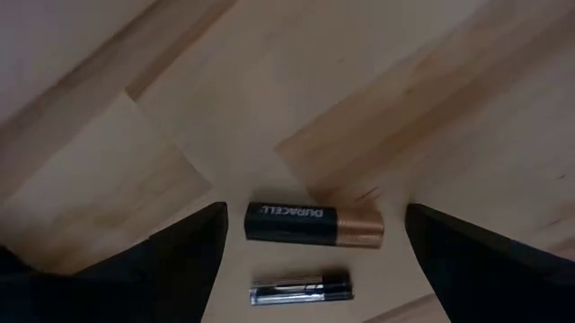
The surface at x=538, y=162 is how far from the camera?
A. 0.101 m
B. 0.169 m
A

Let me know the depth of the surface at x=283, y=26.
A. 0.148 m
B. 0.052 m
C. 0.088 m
C

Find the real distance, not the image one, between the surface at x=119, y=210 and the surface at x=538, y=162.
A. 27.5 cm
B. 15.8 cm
B

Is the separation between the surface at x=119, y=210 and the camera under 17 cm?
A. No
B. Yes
B

